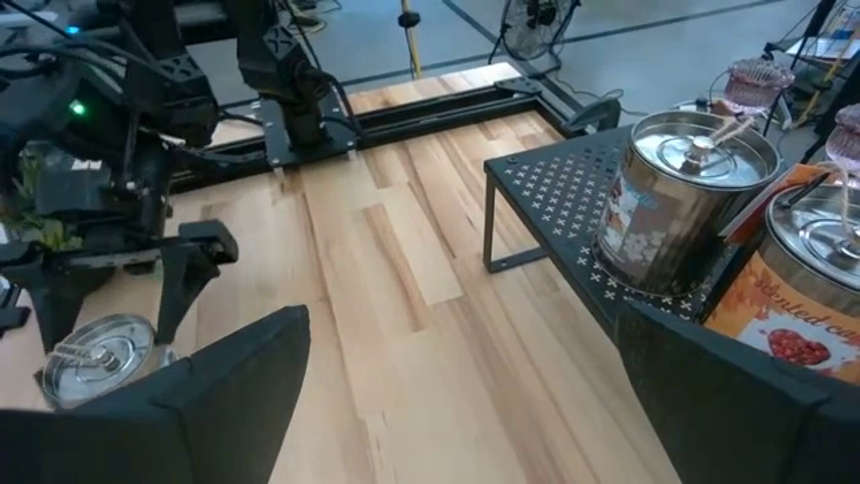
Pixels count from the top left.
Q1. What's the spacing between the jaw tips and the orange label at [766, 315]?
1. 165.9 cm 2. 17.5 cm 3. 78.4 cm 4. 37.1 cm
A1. 2.

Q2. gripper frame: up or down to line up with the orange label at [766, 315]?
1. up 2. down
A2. 2.

